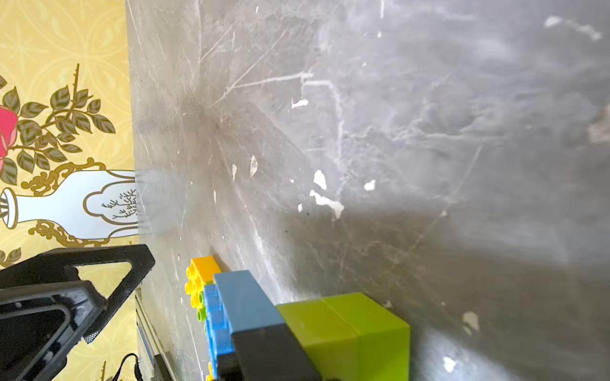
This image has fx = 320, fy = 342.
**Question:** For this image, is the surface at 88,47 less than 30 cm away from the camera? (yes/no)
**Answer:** No.

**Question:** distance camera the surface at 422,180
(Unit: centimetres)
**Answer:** Looking through the camera, the surface at 422,180 is about 11.7 cm away.

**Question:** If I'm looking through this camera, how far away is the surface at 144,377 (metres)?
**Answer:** From where the picture was taken, the surface at 144,377 is about 0.554 m away.

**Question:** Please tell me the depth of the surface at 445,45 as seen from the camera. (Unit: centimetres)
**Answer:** The camera is separated from the surface at 445,45 by 11.1 cm.

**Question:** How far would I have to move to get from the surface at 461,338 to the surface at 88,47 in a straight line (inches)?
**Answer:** From the surface at 461,338 to the surface at 88,47 it is 26.2 in.

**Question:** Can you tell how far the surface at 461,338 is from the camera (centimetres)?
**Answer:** In this image, the depth of the surface at 461,338 is roughly 10.7 cm.

